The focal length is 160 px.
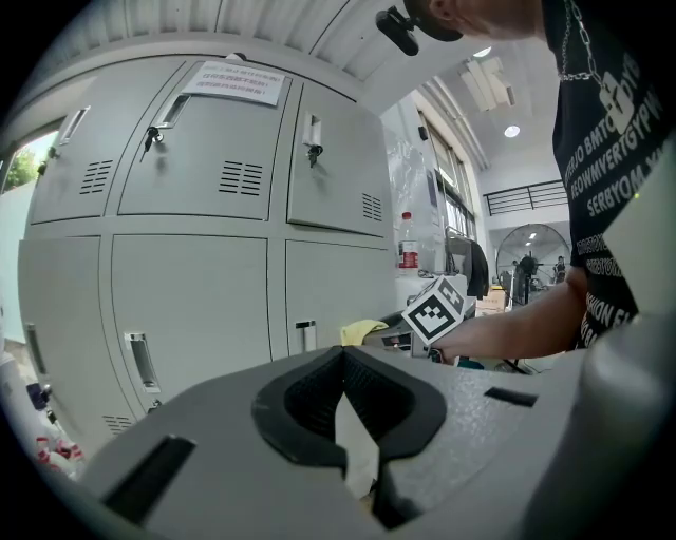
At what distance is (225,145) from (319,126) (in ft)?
0.69

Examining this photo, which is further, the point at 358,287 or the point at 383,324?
the point at 358,287

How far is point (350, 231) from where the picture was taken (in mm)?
343

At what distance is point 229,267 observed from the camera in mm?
219

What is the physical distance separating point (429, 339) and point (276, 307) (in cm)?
24.9

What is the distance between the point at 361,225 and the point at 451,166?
4751mm

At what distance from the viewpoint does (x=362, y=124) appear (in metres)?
0.38

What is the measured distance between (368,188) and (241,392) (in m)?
0.43

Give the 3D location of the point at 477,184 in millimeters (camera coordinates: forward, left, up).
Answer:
(3741, -4349, 2680)

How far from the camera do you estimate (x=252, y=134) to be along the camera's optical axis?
228 millimetres

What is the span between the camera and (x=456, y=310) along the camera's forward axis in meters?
0.19

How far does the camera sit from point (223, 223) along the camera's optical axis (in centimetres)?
21.3

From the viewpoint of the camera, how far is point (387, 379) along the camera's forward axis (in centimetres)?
6.2

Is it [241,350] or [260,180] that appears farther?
[260,180]

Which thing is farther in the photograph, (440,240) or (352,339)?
(440,240)

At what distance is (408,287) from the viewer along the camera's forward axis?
0.43 metres

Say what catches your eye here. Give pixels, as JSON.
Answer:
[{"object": "big fan", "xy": [533, 246]}]

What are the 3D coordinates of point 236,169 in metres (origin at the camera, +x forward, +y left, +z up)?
(0.219, 0.177, 0.171)
